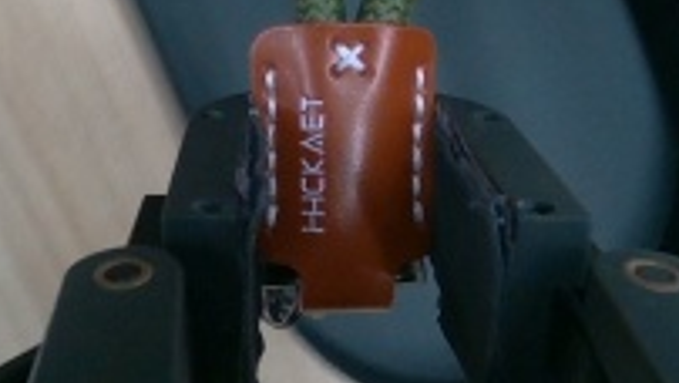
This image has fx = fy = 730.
1. From the camera, how far is the point at (89, 109)? A rough figure will do. Don't use digits.
Nine inches
2. How much further away from here is the point at (92, 220) than the point at (569, 293)? A rough figure will do. Don't use digits.
Six inches
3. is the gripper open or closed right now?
it's closed on the leather tag.
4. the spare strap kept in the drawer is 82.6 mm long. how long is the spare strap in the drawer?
it's 82.6 mm long.
5. How far is the orange tag near (341, 166) from where the picture was taken? A rough figure will do. Don't use digits.
Four inches
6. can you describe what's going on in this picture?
a dark gripper is holding a brown leather tag with white stitching and pale lettering. green cords come out of the top of the tag, and a bit of metal shows near the bottom. behind it there's a dark rounded surface and a light wood-like one.
7. Given the point at (72, 293) and the point at (105, 35), return the one closer to the camera.
The point at (72, 293)
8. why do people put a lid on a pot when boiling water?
it traps the heat so the water boils faster.
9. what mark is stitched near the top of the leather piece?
a white x
